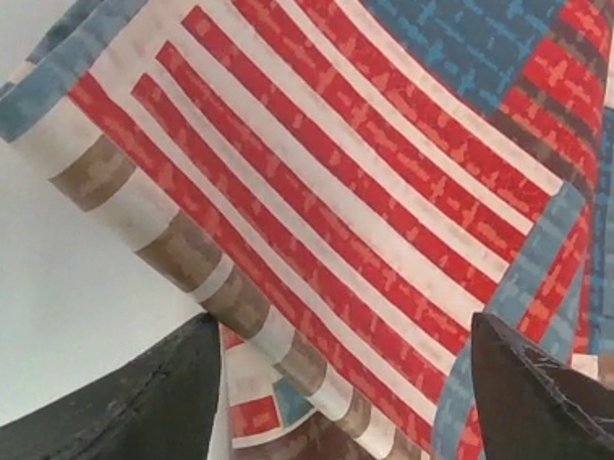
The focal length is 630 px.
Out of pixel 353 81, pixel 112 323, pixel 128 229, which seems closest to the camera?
pixel 128 229

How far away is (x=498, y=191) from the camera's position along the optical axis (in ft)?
0.684

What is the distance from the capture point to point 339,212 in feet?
0.601

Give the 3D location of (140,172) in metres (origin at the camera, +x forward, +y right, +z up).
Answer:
(0.153, -0.039, 0.013)

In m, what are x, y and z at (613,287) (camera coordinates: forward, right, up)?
(0.255, 0.128, -0.024)

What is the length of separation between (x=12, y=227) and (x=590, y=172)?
0.612 feet

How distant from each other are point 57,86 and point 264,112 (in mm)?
54

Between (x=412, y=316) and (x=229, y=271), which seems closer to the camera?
(x=229, y=271)

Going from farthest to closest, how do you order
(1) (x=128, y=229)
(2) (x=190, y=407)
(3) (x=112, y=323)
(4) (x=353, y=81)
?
(4) (x=353, y=81) > (3) (x=112, y=323) > (1) (x=128, y=229) > (2) (x=190, y=407)

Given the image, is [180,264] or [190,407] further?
[180,264]

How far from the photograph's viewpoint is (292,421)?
0.172 meters

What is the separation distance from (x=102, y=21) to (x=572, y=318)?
174 mm

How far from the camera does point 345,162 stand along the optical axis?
18.7 cm

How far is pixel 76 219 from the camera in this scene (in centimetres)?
17.0

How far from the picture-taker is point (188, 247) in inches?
6.10

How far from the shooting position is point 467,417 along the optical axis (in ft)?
0.632

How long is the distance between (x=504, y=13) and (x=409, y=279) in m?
0.101

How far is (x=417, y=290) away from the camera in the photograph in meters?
0.192

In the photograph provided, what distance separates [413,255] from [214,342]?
0.245 feet

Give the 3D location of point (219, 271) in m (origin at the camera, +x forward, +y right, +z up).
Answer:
(0.158, -0.021, -0.010)

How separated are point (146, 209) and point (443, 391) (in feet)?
0.339

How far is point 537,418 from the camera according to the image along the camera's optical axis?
0.095 m

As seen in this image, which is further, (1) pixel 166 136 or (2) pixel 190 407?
(1) pixel 166 136
